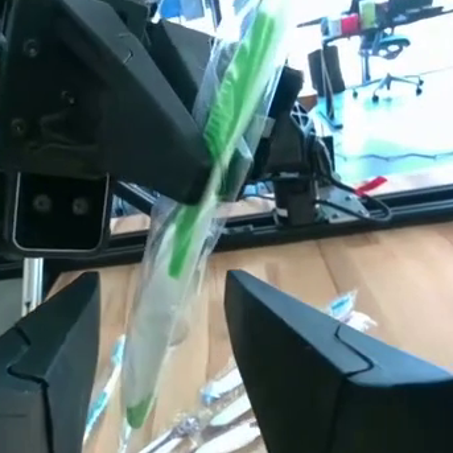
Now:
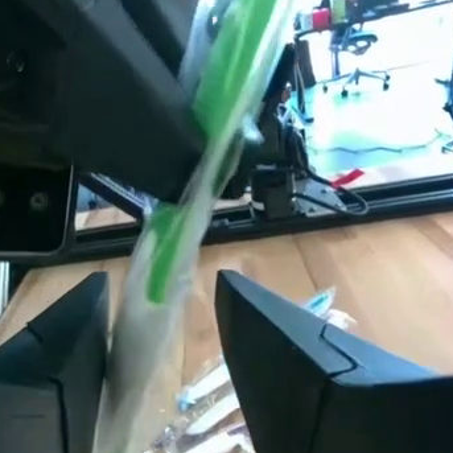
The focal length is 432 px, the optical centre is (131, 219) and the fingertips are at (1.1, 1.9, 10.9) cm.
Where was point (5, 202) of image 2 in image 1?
[52, 207]
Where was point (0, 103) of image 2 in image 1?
[56, 128]
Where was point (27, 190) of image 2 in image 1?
[69, 197]
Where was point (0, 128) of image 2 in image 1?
[55, 148]
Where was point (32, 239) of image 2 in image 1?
[73, 239]
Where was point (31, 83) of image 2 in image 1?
[80, 113]
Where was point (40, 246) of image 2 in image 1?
[80, 244]
